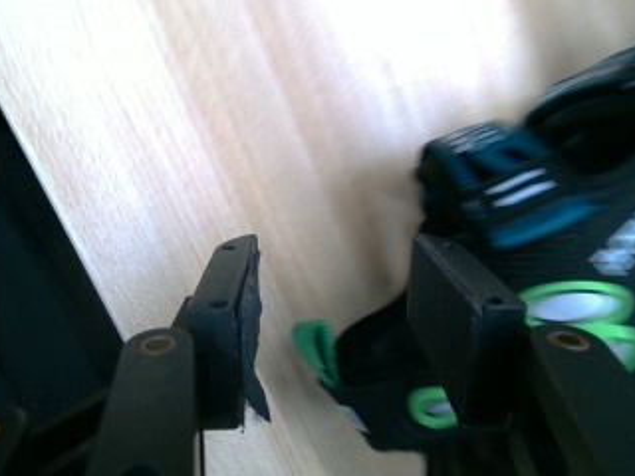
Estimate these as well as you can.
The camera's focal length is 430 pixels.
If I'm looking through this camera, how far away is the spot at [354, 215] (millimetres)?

153 millimetres

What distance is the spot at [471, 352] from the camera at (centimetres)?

7.1 centimetres

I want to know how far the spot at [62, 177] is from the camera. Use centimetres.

13.1 centimetres

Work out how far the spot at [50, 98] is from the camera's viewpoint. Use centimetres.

12.8 centimetres

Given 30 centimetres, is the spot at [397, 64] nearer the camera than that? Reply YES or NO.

YES

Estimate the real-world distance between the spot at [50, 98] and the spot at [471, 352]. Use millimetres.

136 millimetres

